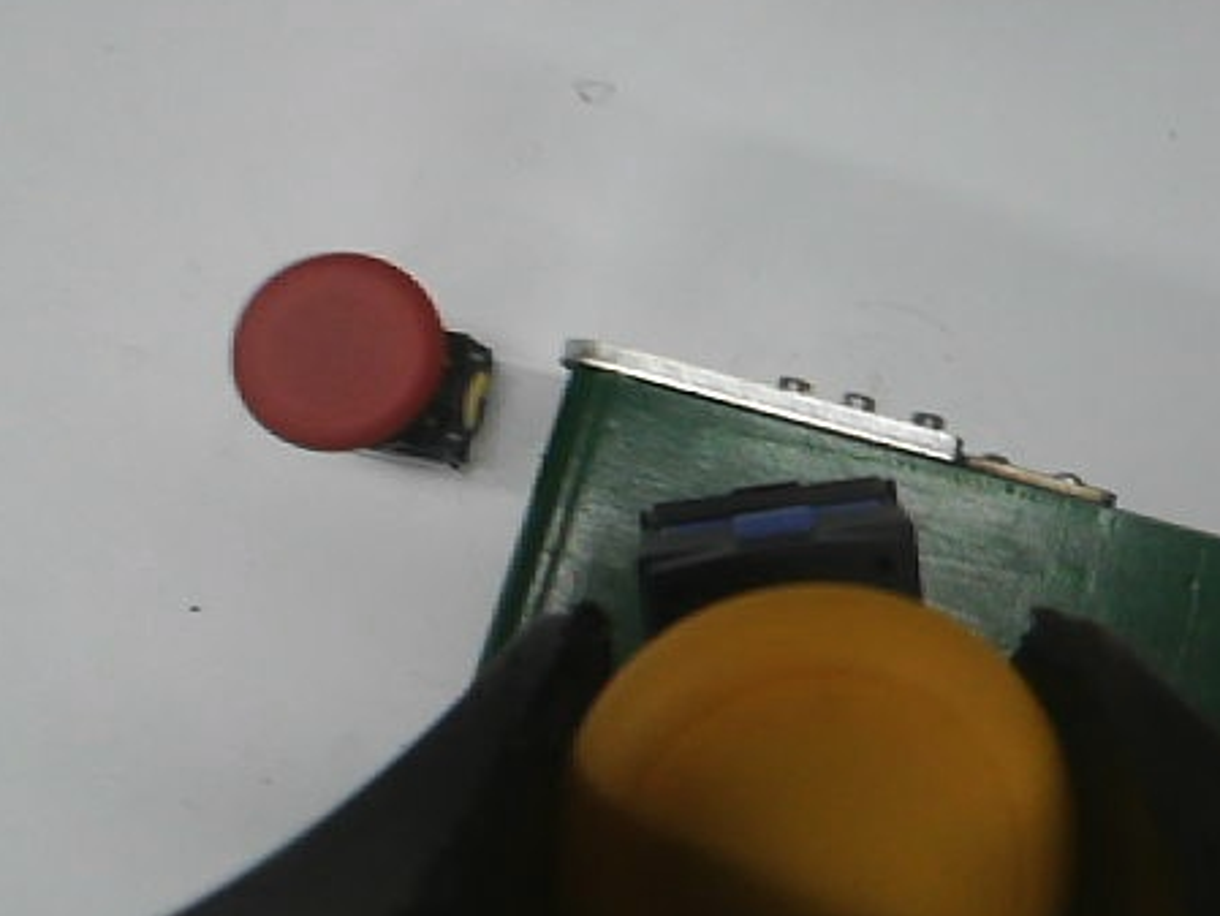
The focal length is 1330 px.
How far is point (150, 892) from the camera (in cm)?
29.9
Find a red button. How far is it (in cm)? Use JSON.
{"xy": [341, 341], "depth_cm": 25.0}
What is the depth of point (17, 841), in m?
0.298
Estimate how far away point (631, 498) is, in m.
0.254
